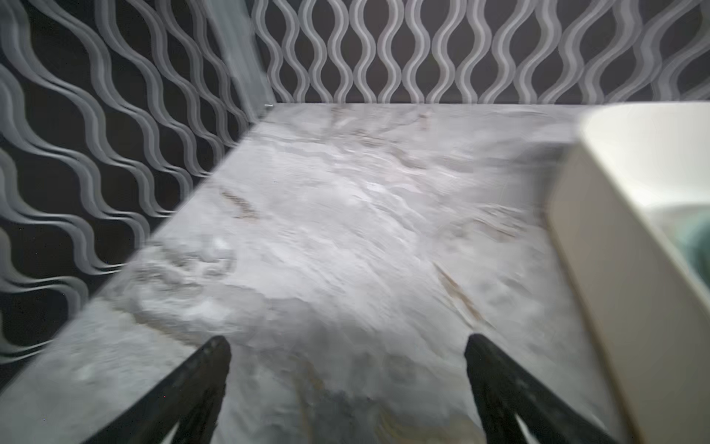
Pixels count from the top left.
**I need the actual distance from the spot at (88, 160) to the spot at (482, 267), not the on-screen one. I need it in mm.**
Somewhere around 361 millimeters.

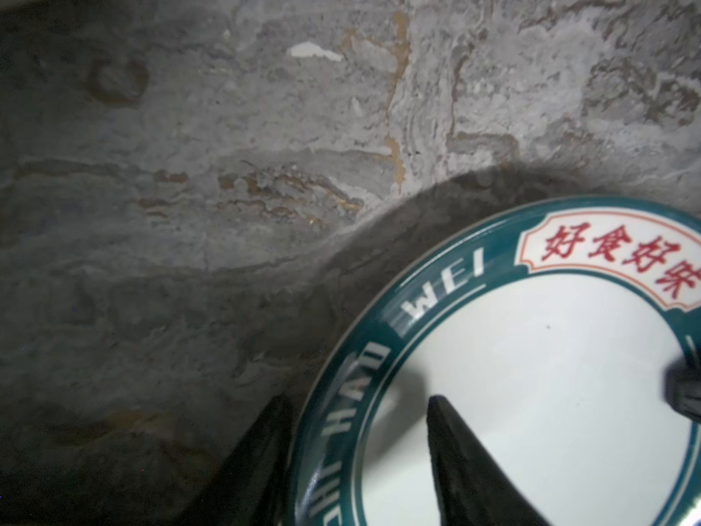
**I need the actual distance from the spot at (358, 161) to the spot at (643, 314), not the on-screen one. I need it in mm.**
Somewhere around 120 millimeters.

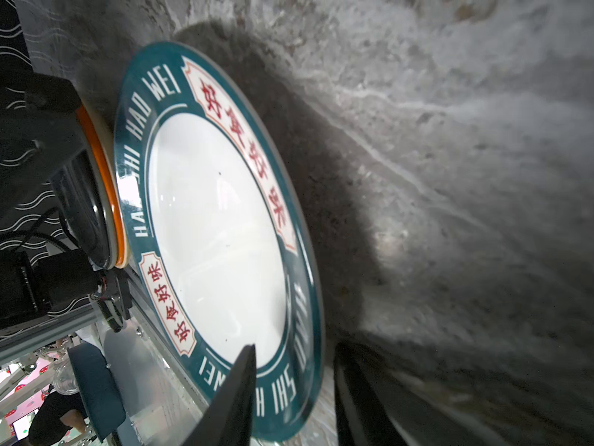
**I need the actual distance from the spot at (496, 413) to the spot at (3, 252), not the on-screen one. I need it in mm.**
Somewhere around 462 millimeters.

